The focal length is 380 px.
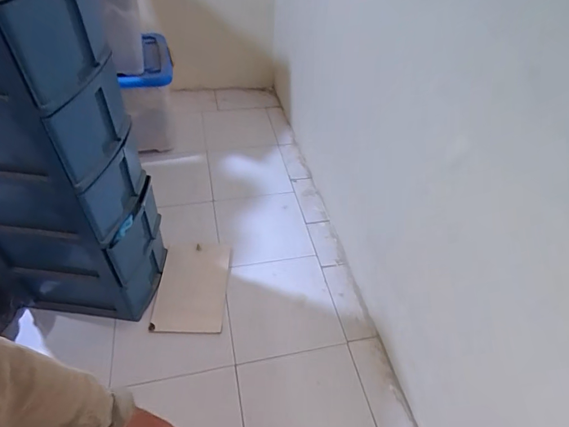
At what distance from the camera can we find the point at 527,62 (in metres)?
0.839

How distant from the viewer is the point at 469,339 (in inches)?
45.59

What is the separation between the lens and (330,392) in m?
1.216

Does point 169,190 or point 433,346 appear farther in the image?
point 169,190

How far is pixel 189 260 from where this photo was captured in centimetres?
155.1

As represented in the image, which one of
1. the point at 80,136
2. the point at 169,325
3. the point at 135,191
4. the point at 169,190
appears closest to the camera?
the point at 80,136

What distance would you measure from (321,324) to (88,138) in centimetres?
96.0

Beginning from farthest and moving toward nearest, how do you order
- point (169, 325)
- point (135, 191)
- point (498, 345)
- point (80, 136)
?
1. point (169, 325)
2. point (135, 191)
3. point (498, 345)
4. point (80, 136)

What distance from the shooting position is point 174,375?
124.9 centimetres

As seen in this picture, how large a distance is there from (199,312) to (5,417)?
43.21 inches

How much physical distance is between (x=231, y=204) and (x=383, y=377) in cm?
102.9

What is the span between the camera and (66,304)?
1.358 m

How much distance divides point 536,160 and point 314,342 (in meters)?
0.879

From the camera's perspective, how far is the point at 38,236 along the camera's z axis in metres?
1.076

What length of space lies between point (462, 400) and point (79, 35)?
1417 mm

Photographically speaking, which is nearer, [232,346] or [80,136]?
[80,136]

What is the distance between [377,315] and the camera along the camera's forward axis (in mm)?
1431

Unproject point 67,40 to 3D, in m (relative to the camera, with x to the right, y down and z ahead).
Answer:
(-0.489, -0.391, 0.858)

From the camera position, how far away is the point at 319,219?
1745 millimetres

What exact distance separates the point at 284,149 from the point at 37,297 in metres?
1.305

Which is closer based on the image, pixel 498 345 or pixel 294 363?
pixel 498 345

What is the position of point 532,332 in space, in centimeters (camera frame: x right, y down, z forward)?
(68.3, 32.9, 104.9)

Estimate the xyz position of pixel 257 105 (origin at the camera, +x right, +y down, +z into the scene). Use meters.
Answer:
(-0.170, -0.672, 2.372)
